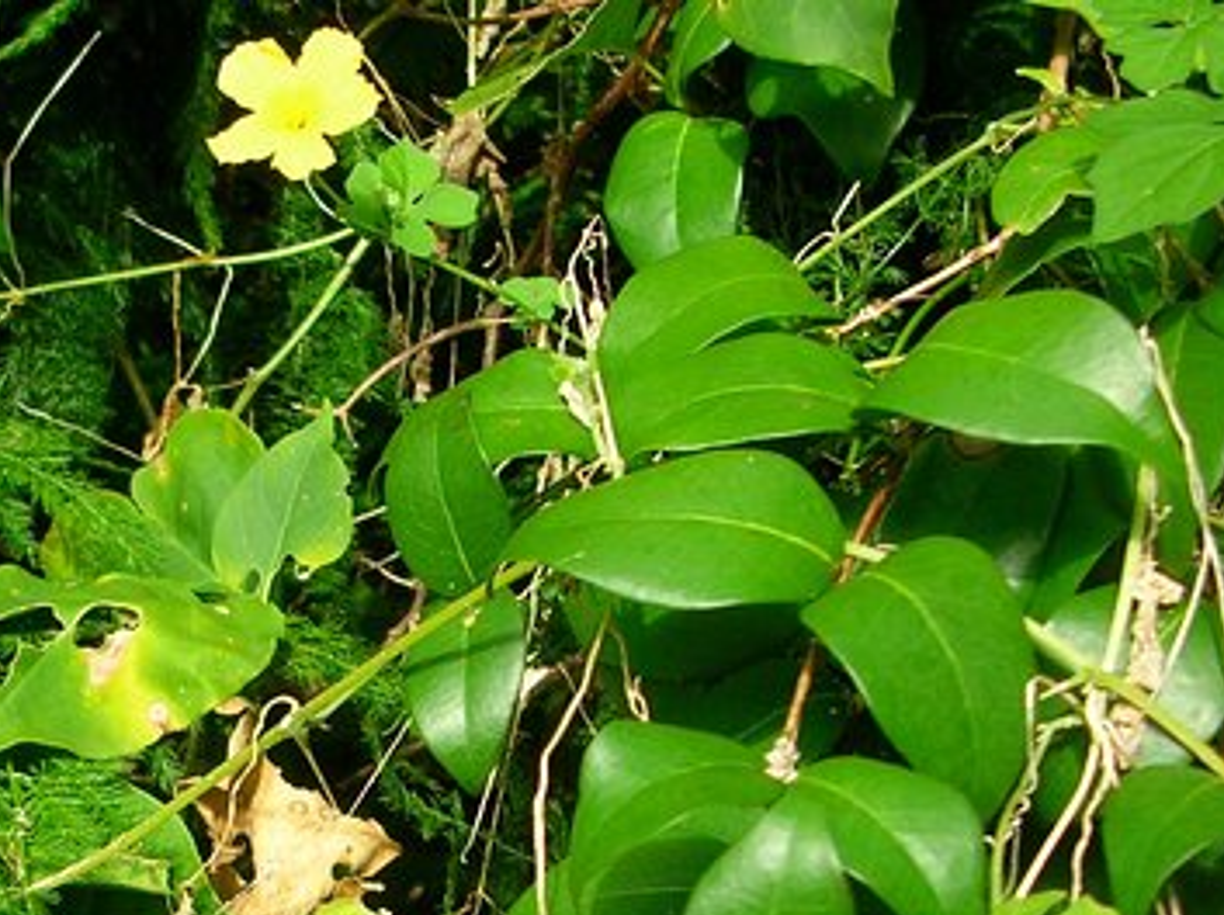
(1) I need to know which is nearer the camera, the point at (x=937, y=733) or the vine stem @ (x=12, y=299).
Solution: The point at (x=937, y=733) is closer.
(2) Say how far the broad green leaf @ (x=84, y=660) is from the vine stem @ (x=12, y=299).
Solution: Somewhere around 8.6 centimetres.
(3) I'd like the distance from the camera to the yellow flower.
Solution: 58.2 centimetres, roughly.
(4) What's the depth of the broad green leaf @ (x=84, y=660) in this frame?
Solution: It's roughly 56.7 centimetres from the lens.
